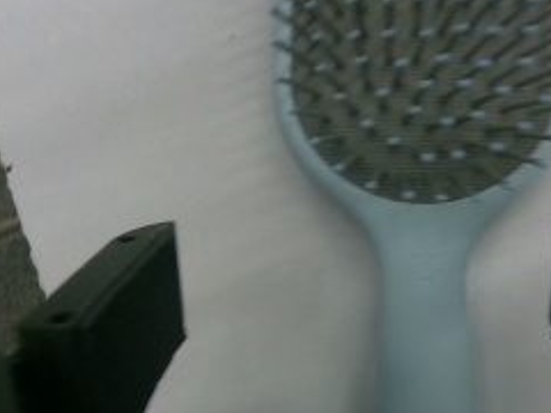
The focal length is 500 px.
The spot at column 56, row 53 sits 15.4 cm from the camera.
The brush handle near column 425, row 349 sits 12.0 cm from the camera.
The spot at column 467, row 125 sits 12.0 cm from the camera.
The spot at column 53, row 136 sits 15.4 cm from the camera.
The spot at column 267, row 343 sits 13.9 cm from the camera.
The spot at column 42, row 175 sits 15.5 cm from the camera.
